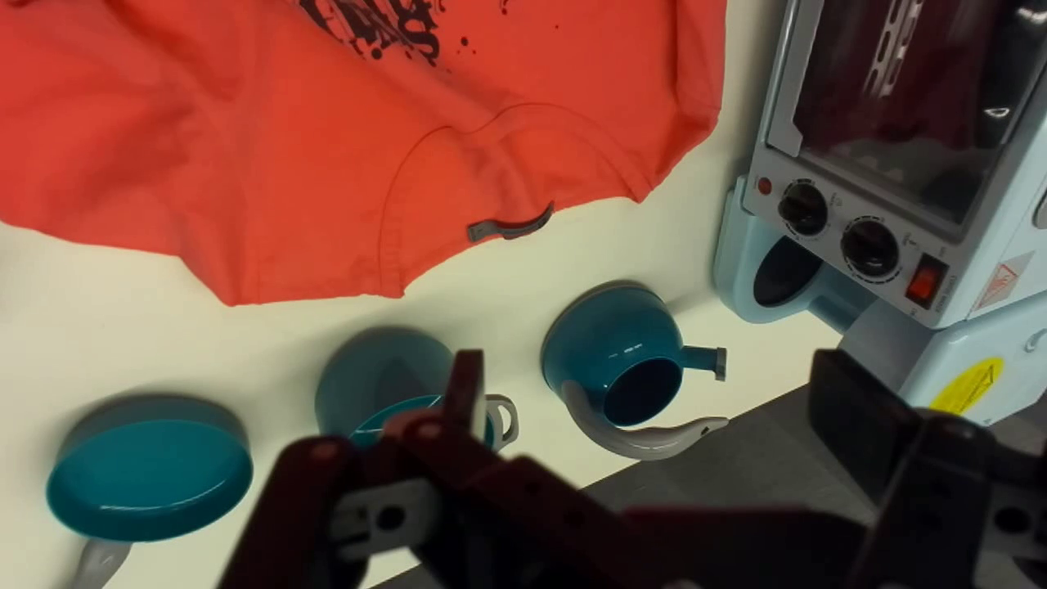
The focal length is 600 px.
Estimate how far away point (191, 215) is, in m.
0.323
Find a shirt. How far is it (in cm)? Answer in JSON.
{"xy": [312, 164], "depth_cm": 34.0}
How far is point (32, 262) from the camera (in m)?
0.315
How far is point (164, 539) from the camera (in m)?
0.423
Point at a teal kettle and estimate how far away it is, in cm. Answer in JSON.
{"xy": [609, 334], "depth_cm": 48.2}
